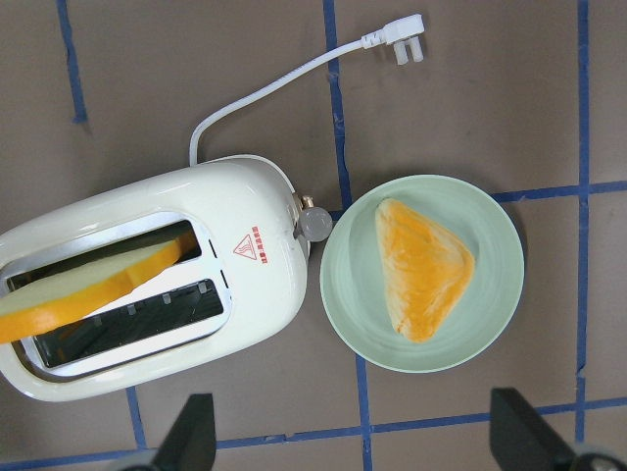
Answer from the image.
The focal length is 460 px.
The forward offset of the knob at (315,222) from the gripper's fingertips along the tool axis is 6 inches.
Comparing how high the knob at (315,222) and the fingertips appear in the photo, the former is higher.
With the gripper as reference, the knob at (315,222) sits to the left.
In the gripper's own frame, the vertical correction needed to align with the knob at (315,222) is 2 inches up.
